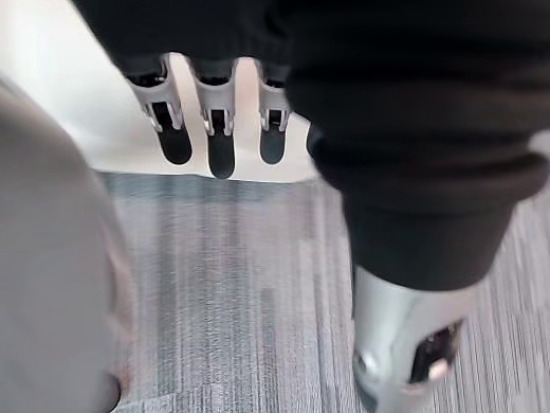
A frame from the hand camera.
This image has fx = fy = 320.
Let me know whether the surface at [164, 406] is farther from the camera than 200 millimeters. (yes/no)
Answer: Yes.
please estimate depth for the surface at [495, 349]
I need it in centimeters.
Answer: 86.2 centimeters.
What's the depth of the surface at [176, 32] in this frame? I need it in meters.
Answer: 0.076 meters.
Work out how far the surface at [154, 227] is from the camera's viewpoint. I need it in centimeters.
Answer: 54.5 centimeters.
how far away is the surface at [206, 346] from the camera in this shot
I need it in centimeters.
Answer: 54.8 centimeters.
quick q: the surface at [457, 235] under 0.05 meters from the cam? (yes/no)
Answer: No.
